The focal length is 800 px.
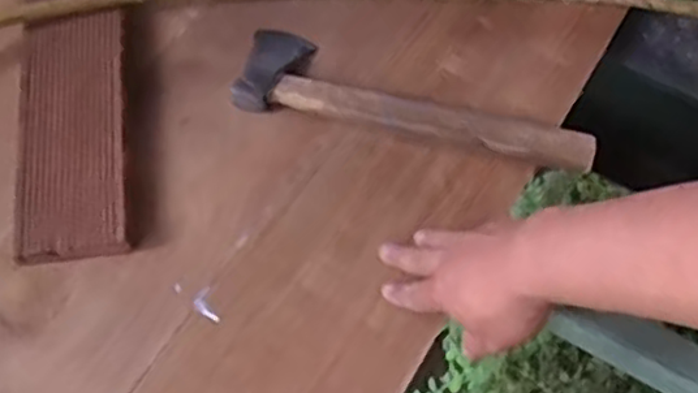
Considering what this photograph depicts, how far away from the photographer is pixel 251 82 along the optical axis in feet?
2.285

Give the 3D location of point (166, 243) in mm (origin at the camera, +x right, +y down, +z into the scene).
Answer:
(-145, 38, 647)

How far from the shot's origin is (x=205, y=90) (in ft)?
2.320

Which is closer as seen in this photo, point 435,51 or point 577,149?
point 577,149

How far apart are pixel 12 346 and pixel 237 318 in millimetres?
167

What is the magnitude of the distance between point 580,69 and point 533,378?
1153mm

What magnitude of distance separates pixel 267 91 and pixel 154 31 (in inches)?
4.71

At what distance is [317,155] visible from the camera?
683 mm

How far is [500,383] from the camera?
6.340 feet

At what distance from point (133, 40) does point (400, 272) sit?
31.7 centimetres

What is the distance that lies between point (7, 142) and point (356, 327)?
332 mm

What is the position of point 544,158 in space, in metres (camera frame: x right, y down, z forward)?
(0.161, -0.032, 0.654)

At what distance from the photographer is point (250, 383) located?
600 mm

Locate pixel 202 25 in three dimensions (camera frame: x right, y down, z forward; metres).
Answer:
(-0.133, -0.156, 0.740)

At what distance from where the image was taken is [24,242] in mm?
631

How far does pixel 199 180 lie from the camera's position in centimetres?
66.8

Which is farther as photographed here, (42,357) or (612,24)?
(612,24)

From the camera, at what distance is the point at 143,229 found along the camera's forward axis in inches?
25.59

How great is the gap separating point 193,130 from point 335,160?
12.2 cm

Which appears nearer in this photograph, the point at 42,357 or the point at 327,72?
the point at 42,357

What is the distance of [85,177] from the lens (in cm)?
65.5
